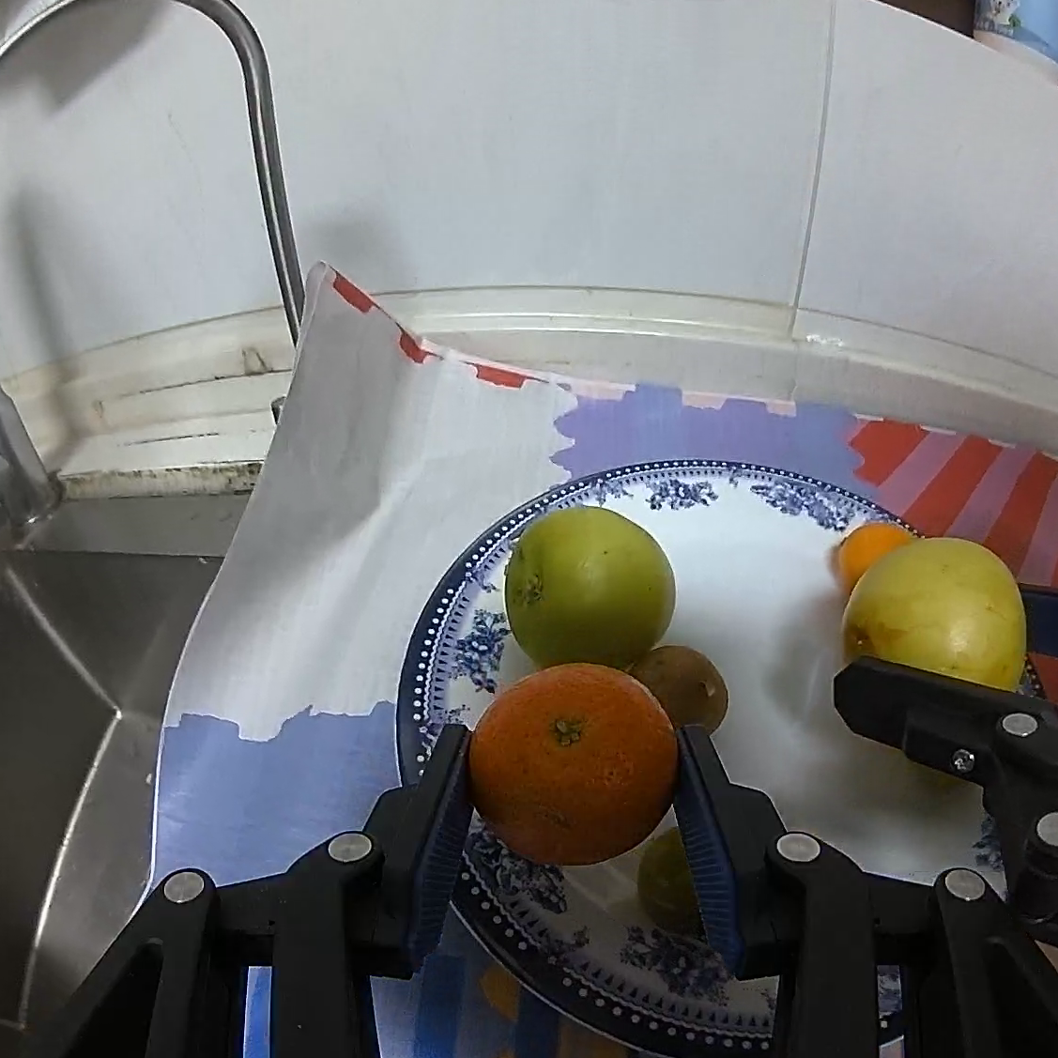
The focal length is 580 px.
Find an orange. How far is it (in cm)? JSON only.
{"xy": [571, 753], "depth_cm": 9.6}
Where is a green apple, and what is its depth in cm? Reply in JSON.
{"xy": [942, 605], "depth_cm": 10.6}
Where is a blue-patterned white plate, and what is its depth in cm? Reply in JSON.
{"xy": [748, 537], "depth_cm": 21.8}
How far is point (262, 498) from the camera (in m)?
0.180
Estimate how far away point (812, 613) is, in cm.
19.5
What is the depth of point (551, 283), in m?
0.266
